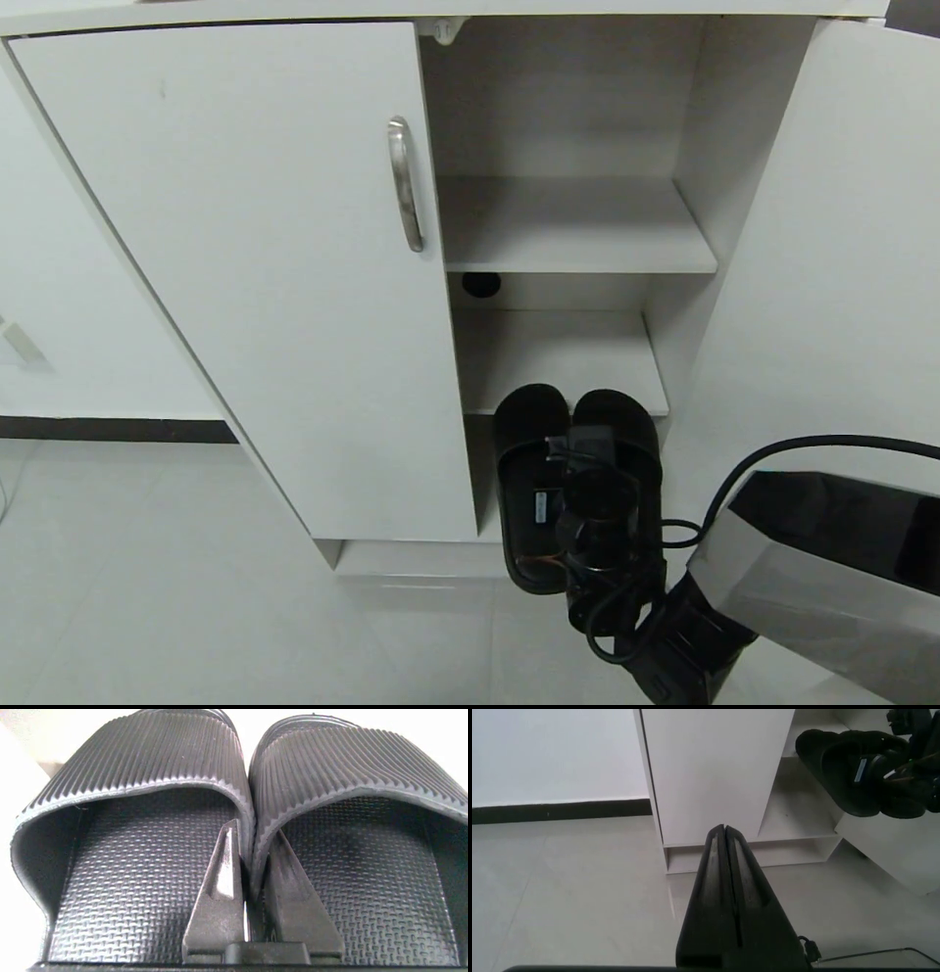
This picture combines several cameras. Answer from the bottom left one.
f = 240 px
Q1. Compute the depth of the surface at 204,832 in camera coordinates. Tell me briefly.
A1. The depth is 12.5 centimeters.

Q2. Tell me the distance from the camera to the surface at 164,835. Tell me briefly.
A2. Estimated at 12.7 centimeters.

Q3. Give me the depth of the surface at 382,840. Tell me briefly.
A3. It's roughly 12.6 centimeters from the lens.

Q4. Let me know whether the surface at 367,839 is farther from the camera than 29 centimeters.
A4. nope

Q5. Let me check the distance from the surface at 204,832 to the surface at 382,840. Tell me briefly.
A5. I get 9.5 centimeters.

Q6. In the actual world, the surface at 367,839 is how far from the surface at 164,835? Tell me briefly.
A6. Close to 10.8 centimeters.

